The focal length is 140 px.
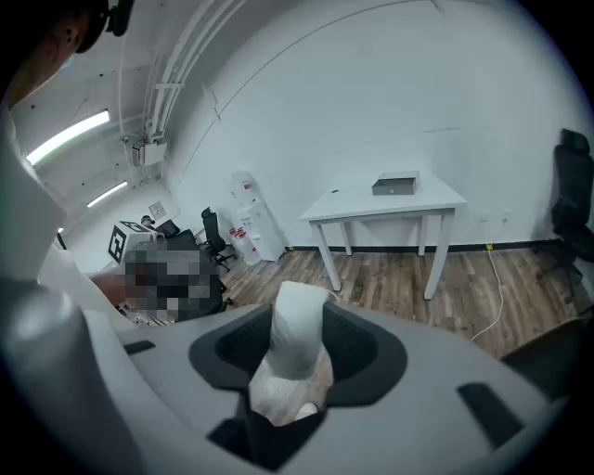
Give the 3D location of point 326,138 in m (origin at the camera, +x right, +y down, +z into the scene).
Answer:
(0.211, -0.741, 0.927)

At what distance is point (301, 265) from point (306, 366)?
59.53 inches

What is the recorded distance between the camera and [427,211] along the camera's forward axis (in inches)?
18.41

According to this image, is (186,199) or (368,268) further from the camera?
(186,199)

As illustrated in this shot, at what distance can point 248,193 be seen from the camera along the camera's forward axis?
147.3cm

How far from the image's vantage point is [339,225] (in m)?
1.34

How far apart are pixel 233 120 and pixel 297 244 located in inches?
63.45

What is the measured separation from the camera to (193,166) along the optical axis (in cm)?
182.7

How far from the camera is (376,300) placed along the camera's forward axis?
932mm

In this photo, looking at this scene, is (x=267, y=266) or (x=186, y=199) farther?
(x=186, y=199)

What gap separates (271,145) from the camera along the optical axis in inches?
44.97

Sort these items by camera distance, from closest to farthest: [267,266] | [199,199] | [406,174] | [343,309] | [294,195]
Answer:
[343,309]
[406,174]
[294,195]
[267,266]
[199,199]

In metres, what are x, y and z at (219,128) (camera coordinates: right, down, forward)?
(-0.892, -1.222, 1.231)

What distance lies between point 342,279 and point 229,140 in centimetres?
186.1

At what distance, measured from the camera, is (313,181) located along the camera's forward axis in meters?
1.20

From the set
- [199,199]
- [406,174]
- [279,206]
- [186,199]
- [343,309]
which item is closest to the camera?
[343,309]

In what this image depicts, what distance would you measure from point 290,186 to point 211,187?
1484mm

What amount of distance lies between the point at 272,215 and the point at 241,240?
0.55 meters

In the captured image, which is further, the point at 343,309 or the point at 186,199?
the point at 186,199

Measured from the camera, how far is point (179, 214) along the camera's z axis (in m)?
3.56

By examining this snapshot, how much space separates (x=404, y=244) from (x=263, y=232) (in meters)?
1.49

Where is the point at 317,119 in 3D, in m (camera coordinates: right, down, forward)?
(0.145, -0.869, 0.857)

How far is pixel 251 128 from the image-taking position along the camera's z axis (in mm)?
1105
